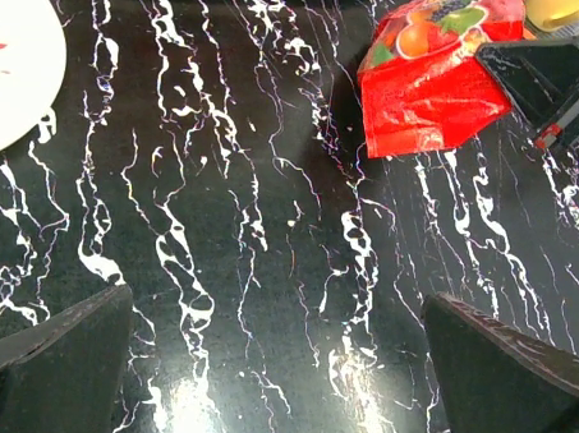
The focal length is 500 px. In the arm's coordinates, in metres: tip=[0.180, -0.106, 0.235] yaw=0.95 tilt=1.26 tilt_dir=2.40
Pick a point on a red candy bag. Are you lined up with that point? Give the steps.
Red candy bag: at (430, 96)
Where the gripper would land if lowered vertically: (162, 372)
Gap right in the image ~ 0.174 m
Gap up in the image ~ 0.213 m
Image right, in the arm's axes = (cos(yaw), sin(yaw)) = (cos(0.95), sin(0.95)) = (0.582, 0.813)
Image up, in the arm's axes = (-sin(yaw), cos(yaw)) = (-0.813, 0.582)
Move = gap right * image right + gap up * image up = 0.174 * (0.582, 0.813) + 0.213 * (-0.813, 0.582) = (-0.072, 0.265) m
New position = tip + move = (0.180, -0.106) + (-0.072, 0.265) = (0.108, 0.159) m
Distance to move = sqrt((-0.072)**2 + 0.265**2) = 0.275 m
Lined up (within 0.02 m)? 0.275 >= 0.02, so no
